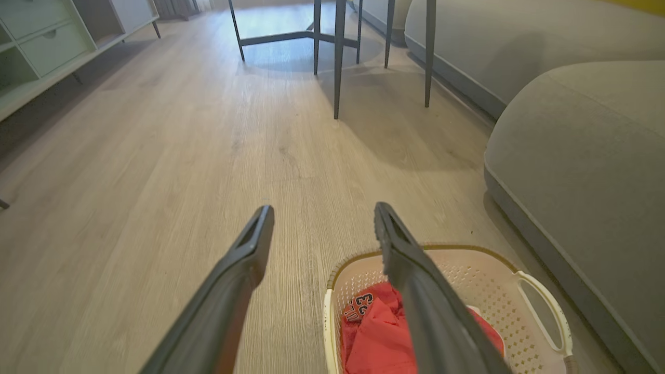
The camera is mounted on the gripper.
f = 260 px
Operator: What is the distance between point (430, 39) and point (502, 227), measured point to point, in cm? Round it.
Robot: ~74 cm
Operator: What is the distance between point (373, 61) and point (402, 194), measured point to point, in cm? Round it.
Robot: ~108 cm
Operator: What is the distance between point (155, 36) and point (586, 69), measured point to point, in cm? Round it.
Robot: ~298 cm
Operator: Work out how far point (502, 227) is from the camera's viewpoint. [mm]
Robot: ~611 mm
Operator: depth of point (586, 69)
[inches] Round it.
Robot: ~17 in
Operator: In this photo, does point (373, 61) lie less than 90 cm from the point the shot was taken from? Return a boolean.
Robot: False
